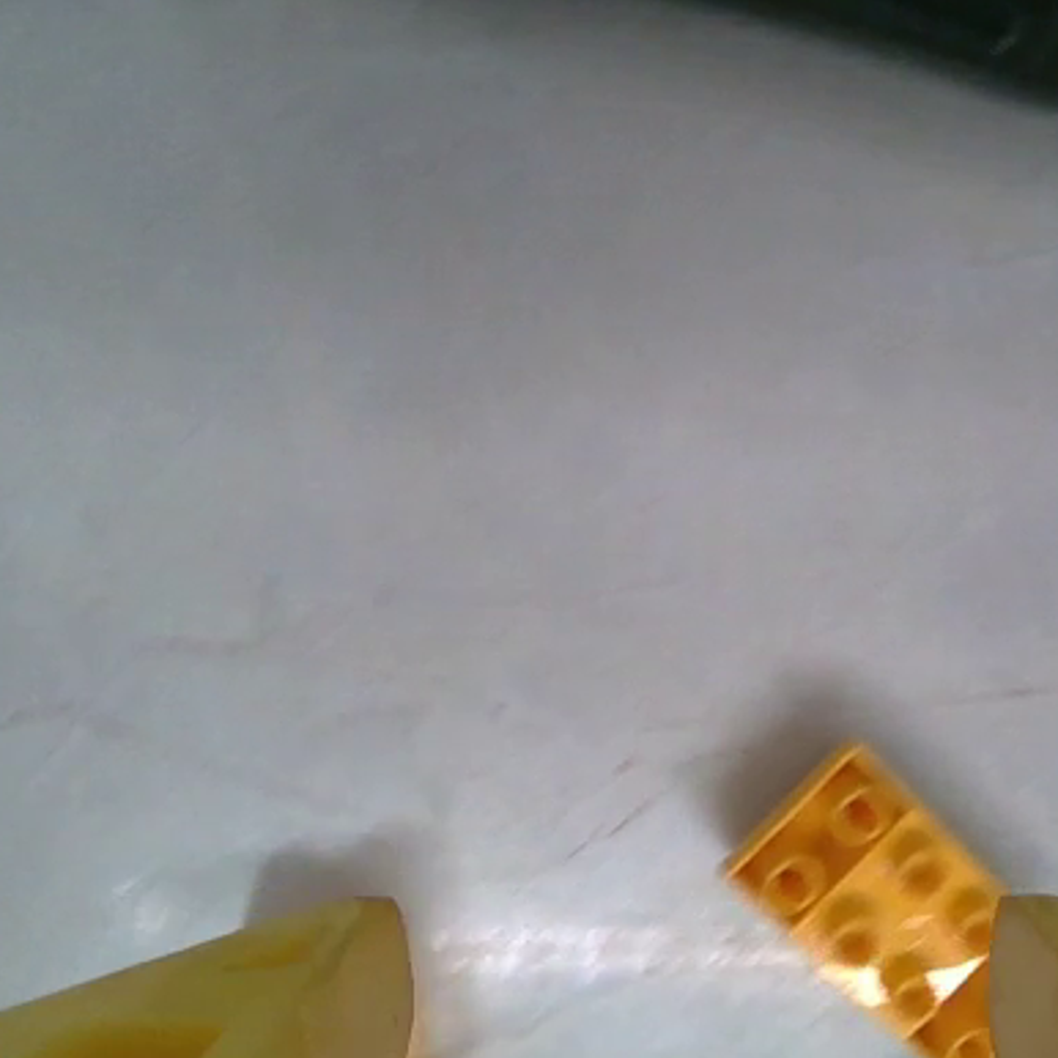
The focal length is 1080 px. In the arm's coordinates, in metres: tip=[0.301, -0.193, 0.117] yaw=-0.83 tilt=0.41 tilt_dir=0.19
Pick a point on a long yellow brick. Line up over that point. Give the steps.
Long yellow brick: pixel (883, 908)
Spot straight below the gripper: (567, 694)
Gap right in the picture ≈ 0.051 m
Gap up in the picture ≈ -0.036 m
Picture right, in the arm's axes = (cos(yaw), sin(yaw)) = (cos(-0.83), sin(-0.83)) = (0.675, -0.738)
Picture up, in the arm's axes = (-sin(yaw), cos(yaw)) = (0.738, 0.675)
Move = gap right × picture right + gap up × picture up = 0.051 × (0.675, -0.738) + (-0.036) × (0.738, 0.675) = (0.008, -0.062) m
Goal = tip + move = (0.301, -0.193) + (0.008, -0.062) = (0.309, -0.255) m
Distance to move = √(0.008² + (-0.062)²) = 0.063 m
Lined up before the move (within 0.02 m)? 0.063 ≥ 0.02, so no
